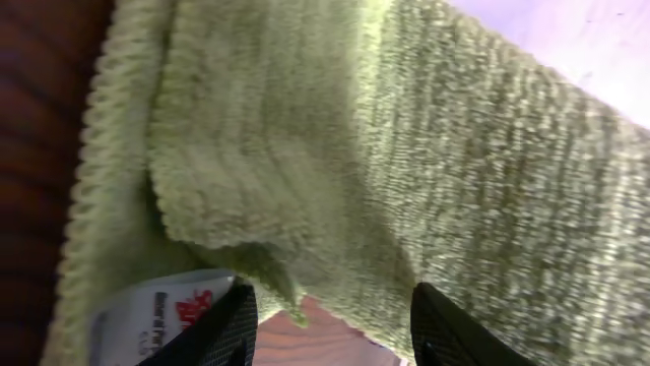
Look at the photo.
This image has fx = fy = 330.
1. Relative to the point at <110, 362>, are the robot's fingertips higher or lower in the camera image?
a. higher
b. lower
a.
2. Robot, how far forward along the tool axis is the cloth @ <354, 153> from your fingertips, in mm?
20 mm.
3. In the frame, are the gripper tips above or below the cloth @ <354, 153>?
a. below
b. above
a.
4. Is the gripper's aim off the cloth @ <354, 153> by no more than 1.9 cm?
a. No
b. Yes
a.
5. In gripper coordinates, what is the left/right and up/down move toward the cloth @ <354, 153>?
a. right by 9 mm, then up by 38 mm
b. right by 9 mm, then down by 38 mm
a.
